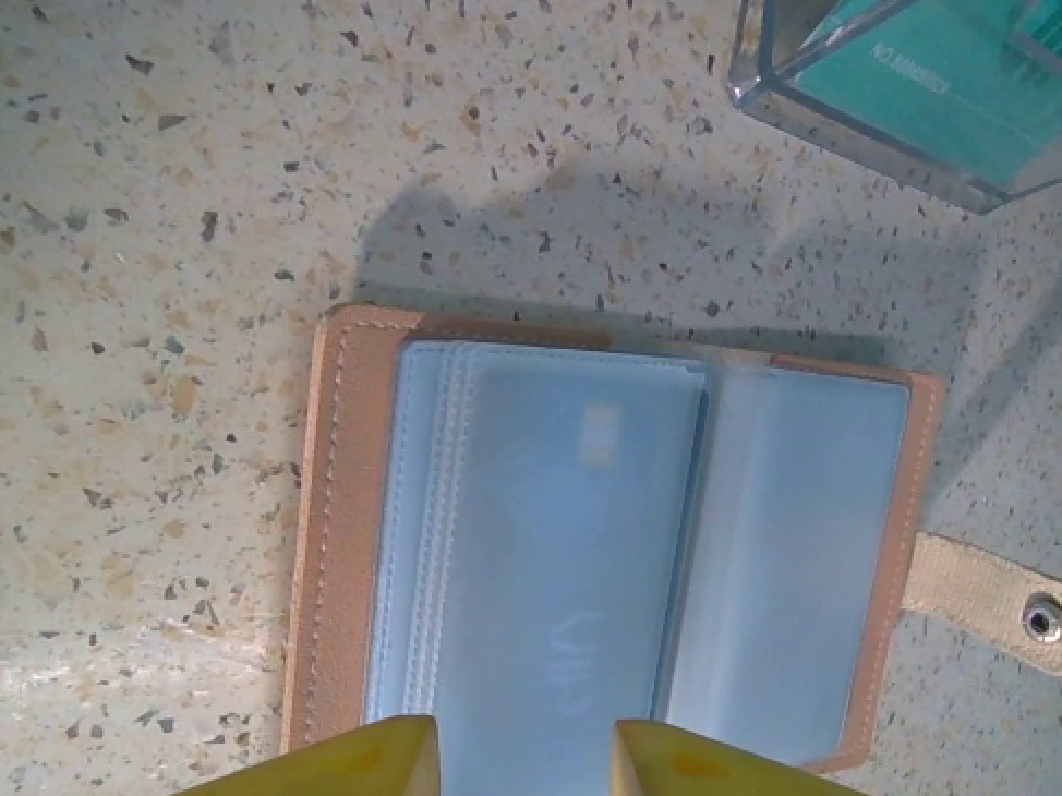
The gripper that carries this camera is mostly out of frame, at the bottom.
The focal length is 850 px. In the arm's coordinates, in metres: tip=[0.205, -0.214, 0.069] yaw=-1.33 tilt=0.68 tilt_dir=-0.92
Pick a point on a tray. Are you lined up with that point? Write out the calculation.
Tray: at (757, 40)
Where the gripper would land if lowered vertically: (326, 607)
Error right in the image: about 0.095 m
Error up in the image: about 0.096 m
Image right, in the arm's axes = (cos(yaw), sin(yaw)) = (cos(-1.33), sin(-1.33)) = (0.238, -0.971)
Image up, in the arm's axes = (-sin(yaw), cos(yaw)) = (0.971, 0.238)
Move = error right * image right + error up * image up = 0.095 * (0.238, -0.971) + 0.096 * (0.971, 0.238) = (0.116, -0.069) m
New position = tip + move = (0.205, -0.214) + (0.116, -0.069) = (0.321, -0.283) m
Distance to move = sqrt(0.116^2 + (-0.069)^2) = 0.135 m
Lined up (within 0.02 m)? 0.135 >= 0.02, so no
